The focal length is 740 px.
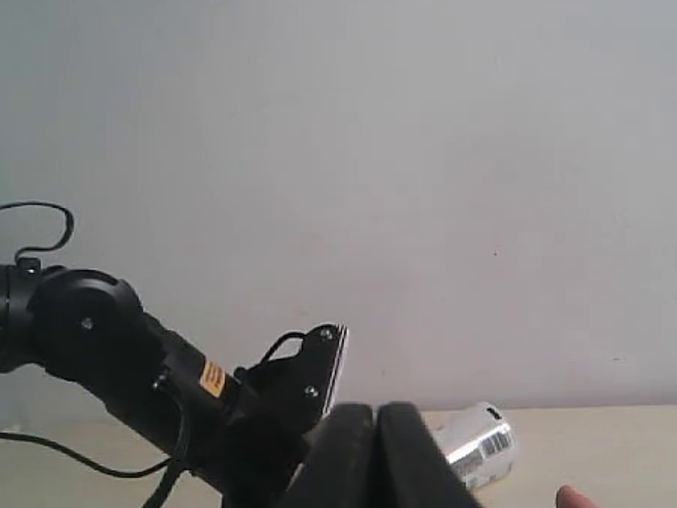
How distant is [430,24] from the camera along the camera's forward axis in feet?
2.197

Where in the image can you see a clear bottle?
(477, 446)

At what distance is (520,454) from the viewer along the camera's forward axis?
681 millimetres

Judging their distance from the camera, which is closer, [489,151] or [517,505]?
[517,505]

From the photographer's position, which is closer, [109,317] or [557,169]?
[109,317]

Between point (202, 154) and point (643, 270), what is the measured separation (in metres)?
0.466

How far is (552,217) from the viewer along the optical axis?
695mm

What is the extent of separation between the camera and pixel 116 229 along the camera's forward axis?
0.899m

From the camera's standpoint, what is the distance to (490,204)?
713 mm

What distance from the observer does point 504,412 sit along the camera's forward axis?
76.7 centimetres

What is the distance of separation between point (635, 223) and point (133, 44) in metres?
0.537

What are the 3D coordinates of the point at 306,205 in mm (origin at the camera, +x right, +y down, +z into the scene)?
(-33, -51, 789)

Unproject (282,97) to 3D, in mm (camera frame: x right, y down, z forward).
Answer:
(-56, -158, 751)

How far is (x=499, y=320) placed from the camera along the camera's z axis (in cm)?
75.5

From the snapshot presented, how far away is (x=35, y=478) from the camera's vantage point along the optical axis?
0.922 meters

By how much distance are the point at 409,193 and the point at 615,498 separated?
13.10 inches

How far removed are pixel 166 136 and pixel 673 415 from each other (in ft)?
1.921

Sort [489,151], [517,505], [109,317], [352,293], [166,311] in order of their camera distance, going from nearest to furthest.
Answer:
1. [109,317]
2. [517,505]
3. [489,151]
4. [352,293]
5. [166,311]
